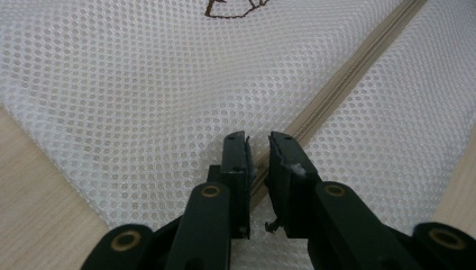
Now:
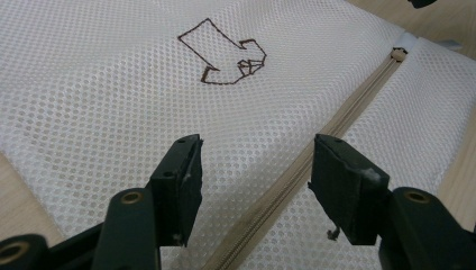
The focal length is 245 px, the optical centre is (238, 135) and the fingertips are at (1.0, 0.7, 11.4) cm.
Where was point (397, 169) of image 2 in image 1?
[427, 108]
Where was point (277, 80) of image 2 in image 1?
[293, 11]
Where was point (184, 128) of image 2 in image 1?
[190, 69]
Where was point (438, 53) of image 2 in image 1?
out of view
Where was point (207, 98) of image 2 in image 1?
[213, 34]
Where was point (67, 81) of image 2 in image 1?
[53, 16]
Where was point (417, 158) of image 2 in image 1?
[450, 95]
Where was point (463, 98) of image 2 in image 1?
out of view
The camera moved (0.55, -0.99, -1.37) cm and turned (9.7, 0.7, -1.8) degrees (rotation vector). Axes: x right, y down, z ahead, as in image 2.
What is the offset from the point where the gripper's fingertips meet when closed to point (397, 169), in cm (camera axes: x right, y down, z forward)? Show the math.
In image 1: (427, 108)
Lens distortion: small
With the camera's turn undone = (427, 108) rotated by (-9.7, -0.7, 1.8) degrees = (422, 155)
Parallax in x = 422 - 397 = 25 px
Pixels from centre = 422 - 238 = 184 px
Depth = (focal length × move right - pixels from centre × move ahead) / parallax = (245 × 0.55 - 184 × (-1.37)) / 25 = (134.75 - (-252.08)) / 25 = 386.83 / 25 = 15.5 cm
Right of the camera = (x - centre x) × depth / focal length = (397 - 238) × 15.5 / 245 = 10.1 cm
Down from the camera = (y - centre y) × depth / focal length = (169 - 135) × 15.5 / 245 = 2.2 cm
Offset = (right, down, depth) - fingertips = (10.1, 2.2, 15.5) - (1.0, 0.7, 11.4) = (9.1, 1.5, 4.1) cm
Between the fingers? no
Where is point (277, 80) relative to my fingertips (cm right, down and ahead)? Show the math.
In image 1: (293, 11)
Lens distortion: small
With the camera's turn undone = (293, 11) rotated by (-9.7, -0.7, 1.8) degrees = (289, 61)
Parallax in y = 61 - 80 = -19 px
Pixels from centre = 61 - 135 = -74 px
Depth = (focal length × move down - pixels from centre × move ahead) / parallax = (245 × (-0.99) - (-74) × (-1.37)) / (-19) = (-242.55 - 101.38) / (-19) = -343.93 / (-19) = 18.1 cm
Right of the camera = (x - centre x) × depth / focal length = (277 - 238) × 18.1 / 245 = 2.9 cm
Down from the camera = (y - centre y) × depth / focal length = (80 - 135) × 18.1 / 245 = -4.1 cm
Offset = (right, down, depth) - fingertips = (2.9, -4.1, 18.1) - (1.0, 0.7, 11.4) = (1.9, -4.8, 6.7) cm
Between the fingers? no
